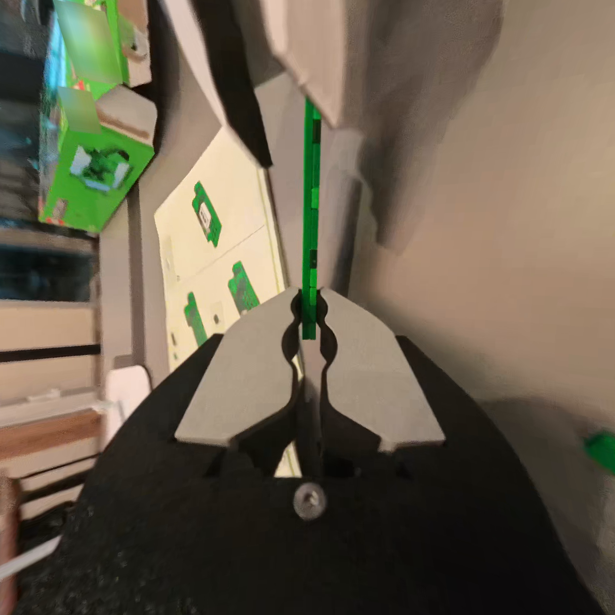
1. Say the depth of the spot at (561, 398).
91 mm
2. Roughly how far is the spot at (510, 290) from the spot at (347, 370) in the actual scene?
70 mm
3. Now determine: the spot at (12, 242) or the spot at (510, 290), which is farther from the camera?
the spot at (12, 242)
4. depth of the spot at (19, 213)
2496 mm
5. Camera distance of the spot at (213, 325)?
227 mm
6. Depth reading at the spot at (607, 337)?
84 mm
